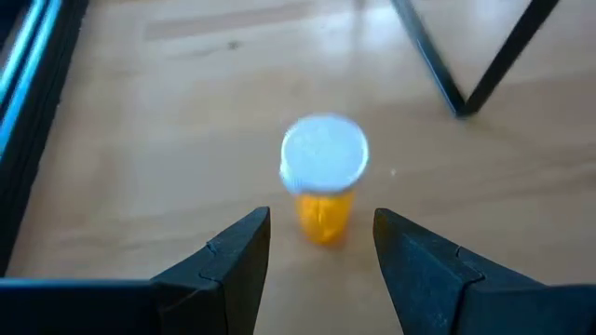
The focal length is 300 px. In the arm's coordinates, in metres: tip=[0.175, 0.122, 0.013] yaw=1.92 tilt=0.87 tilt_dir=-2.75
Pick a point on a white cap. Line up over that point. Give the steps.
White cap: pixel (323, 145)
Spot straight below the gripper: (327, 222)
Gap right in the picture ≈ -0.001 m
Gap up in the picture ≈ 0.017 m
Picture right, in the arm's axes = (cos(yaw), sin(yaw)) = (cos(1.92), sin(1.92)) = (-0.342, 0.940)
Picture up, in the arm's axes = (-sin(yaw), cos(yaw)) = (-0.940, -0.342)
Move = gap right · picture right + gap up · picture up = -0.001 · (-0.342, 0.940) + 0.017 · (-0.940, -0.342) = (-0.016, -0.007) m
New position = tip + move = (0.175, 0.122) + (-0.016, -0.007) = (0.159, 0.115) m
Length of the move = √((-0.016)² + (-0.007)²) = 0.017 m
Lined up already (within 0.02 m)? 0.017 < 0.02, so yes
